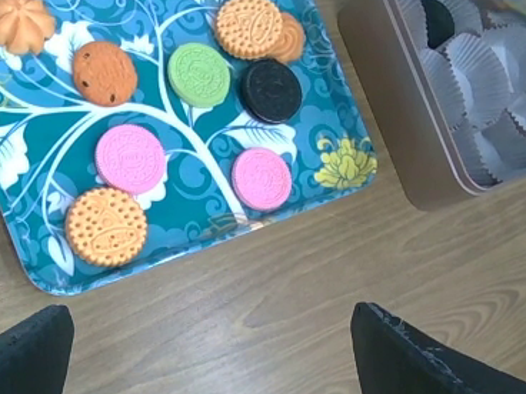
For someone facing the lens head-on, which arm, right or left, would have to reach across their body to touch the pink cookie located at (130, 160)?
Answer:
left
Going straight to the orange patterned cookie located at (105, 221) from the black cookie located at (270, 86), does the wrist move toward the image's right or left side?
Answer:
left
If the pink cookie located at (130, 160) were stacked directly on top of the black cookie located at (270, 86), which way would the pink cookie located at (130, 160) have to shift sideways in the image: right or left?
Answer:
right
